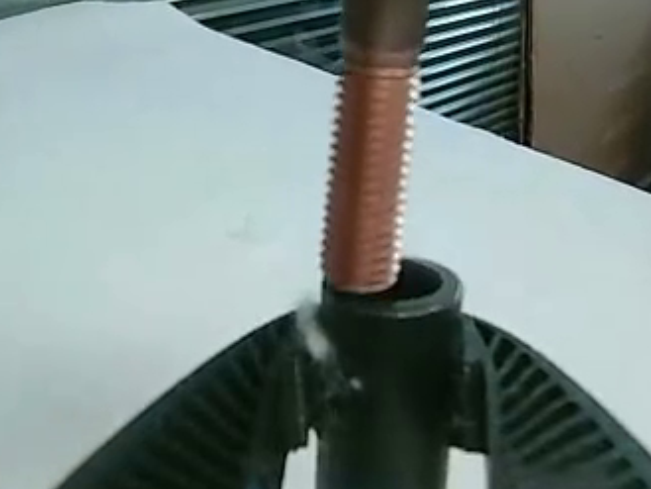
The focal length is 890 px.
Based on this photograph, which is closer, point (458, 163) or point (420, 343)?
point (420, 343)

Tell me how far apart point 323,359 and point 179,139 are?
0.454m

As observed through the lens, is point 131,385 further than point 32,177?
No

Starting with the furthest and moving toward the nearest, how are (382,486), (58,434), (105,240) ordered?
(105,240), (58,434), (382,486)

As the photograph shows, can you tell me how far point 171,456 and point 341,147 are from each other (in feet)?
0.148

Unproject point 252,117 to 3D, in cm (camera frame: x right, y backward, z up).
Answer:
(-4.9, -60.1, 8.5)

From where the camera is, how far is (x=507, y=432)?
4.14 inches

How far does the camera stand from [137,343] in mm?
370

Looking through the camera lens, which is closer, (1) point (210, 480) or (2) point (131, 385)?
(1) point (210, 480)

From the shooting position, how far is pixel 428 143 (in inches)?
22.04

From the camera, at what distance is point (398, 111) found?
118mm

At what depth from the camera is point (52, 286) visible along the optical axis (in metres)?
0.406

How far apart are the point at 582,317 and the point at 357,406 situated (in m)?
0.290

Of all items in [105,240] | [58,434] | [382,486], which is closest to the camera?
[382,486]

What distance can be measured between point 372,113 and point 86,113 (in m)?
0.503

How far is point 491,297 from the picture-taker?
0.405m

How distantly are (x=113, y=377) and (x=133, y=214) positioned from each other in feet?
0.435

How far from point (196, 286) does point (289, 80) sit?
0.294 meters

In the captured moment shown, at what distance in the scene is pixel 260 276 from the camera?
1.378 ft

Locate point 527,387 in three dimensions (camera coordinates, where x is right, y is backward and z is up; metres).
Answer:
(0.026, -0.115, -0.018)

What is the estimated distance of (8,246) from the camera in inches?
17.19

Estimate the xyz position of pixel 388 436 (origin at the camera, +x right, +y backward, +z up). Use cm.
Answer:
(0.9, -12.6, -2.7)

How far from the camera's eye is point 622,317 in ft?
1.290
